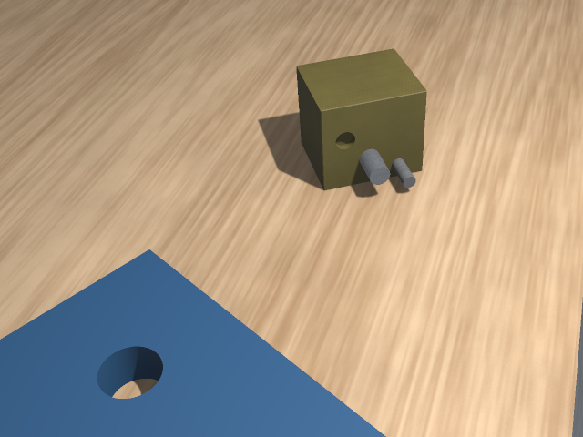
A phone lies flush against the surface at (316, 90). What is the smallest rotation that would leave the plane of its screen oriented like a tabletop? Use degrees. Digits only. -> 1
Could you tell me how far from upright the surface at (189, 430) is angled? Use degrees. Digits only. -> 90
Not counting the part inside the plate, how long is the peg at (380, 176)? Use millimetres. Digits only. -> 22
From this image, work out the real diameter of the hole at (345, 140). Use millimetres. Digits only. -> 14
